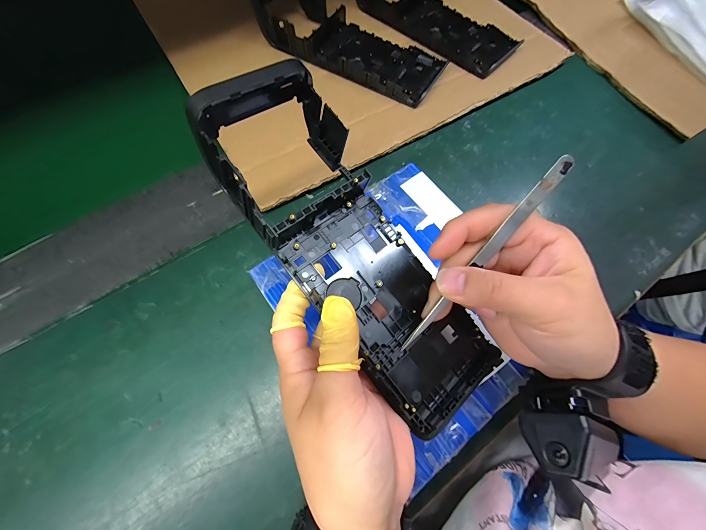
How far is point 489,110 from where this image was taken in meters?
0.34

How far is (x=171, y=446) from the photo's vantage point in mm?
208

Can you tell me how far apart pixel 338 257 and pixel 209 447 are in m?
0.16

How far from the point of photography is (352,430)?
124mm

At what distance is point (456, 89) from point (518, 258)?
26.0 cm

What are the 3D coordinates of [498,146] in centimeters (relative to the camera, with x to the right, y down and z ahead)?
(15.8, -12.9, 32.2)

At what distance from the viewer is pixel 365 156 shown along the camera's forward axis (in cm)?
29.2

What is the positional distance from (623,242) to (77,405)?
491 mm

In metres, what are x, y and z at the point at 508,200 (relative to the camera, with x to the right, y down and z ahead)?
(0.157, -0.065, 0.300)

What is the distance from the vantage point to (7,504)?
19.4 centimetres

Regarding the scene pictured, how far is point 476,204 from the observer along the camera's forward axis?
297 millimetres

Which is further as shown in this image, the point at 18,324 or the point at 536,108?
the point at 536,108

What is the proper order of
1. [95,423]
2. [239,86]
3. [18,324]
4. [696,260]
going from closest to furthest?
1. [239,86]
2. [95,423]
3. [18,324]
4. [696,260]

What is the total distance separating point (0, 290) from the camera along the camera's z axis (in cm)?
24.2

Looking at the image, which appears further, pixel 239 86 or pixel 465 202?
pixel 465 202

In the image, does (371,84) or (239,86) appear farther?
(371,84)

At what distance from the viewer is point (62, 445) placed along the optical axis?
8.14 inches

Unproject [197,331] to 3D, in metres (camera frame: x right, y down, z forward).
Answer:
(-0.122, 0.052, 0.233)

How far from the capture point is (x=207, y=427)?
213 mm

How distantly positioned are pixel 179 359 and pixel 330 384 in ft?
0.50

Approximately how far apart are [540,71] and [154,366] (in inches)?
19.52

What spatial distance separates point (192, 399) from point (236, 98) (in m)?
0.20

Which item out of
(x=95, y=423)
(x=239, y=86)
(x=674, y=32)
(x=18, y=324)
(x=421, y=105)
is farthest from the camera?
(x=674, y=32)
